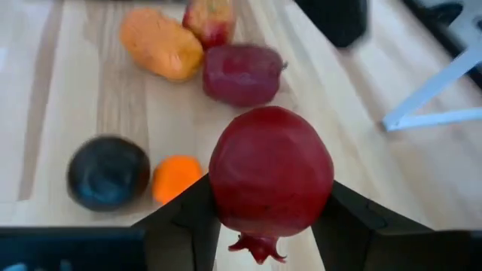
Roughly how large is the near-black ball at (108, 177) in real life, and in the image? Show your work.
True size ~ 5.4 cm
Endpoints: (108, 135), (108, 211)
Apparent size = 211 - 135 = 76 px
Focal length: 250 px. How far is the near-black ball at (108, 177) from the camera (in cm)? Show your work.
Depth = focal length * true size / apparent size = 250 * 5.4 / 76 = 17.8 cm
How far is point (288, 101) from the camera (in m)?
0.293
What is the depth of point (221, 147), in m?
0.080
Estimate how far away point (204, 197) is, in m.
0.076
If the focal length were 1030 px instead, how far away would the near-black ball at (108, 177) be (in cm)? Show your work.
Depth = focal length * true size / apparent size = 1030 * 5.4 / 76 = 73.2 cm
